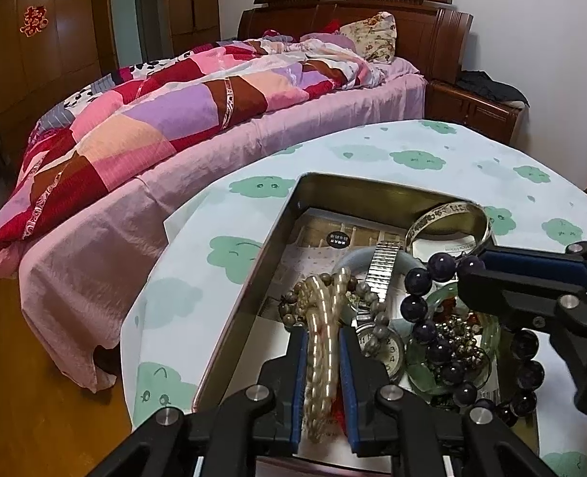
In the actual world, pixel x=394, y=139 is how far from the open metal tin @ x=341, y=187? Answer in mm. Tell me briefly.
Straight-line distance, pixel x=394, y=139 to the open metal tin @ x=341, y=187: 188 mm.
